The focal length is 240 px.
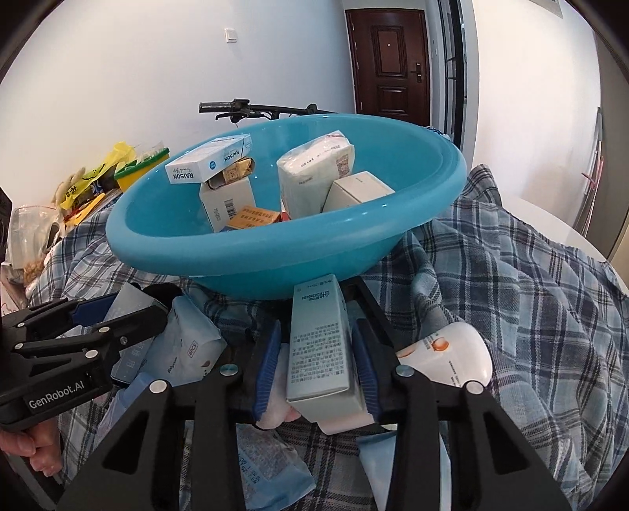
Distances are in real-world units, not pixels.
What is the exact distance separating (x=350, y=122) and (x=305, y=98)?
6.231 feet

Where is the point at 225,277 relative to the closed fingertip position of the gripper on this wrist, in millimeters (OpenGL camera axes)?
(-51, 28, -2)

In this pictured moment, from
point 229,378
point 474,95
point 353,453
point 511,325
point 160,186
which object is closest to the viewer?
point 229,378

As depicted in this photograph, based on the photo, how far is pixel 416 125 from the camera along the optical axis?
231 millimetres

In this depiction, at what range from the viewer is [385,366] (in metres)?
0.08

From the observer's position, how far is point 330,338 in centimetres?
10.4

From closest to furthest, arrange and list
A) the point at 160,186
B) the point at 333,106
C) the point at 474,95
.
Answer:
1. the point at 160,186
2. the point at 474,95
3. the point at 333,106

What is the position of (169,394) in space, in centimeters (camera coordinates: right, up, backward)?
(-4.7, -4.3, -6.0)

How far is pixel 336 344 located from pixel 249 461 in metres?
0.07

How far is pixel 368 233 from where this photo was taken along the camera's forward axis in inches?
3.71

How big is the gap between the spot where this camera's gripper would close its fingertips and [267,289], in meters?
0.04

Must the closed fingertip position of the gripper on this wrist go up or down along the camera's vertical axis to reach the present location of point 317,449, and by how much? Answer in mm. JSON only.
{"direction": "down", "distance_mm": 65}

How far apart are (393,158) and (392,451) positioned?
280mm

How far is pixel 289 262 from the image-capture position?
92mm

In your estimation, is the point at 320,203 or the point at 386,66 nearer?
the point at 320,203

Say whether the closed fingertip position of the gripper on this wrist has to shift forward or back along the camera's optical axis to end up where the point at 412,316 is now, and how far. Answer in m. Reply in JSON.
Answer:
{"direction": "forward", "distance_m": 0.033}

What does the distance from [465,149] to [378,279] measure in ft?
5.14

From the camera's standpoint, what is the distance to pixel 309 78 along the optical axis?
1.72 metres

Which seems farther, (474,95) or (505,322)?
(474,95)

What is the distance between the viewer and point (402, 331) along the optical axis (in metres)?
0.16

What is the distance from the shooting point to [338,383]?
0.271ft

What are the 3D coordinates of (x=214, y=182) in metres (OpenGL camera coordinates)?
(-0.104, 0.085, -0.231)

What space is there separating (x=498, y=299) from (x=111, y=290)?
0.37 meters

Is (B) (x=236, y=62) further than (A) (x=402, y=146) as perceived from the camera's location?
Yes

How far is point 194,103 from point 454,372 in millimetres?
1186

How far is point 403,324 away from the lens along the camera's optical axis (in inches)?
6.33

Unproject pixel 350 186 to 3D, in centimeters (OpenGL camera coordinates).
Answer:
(2.5, 5.1, -15.8)
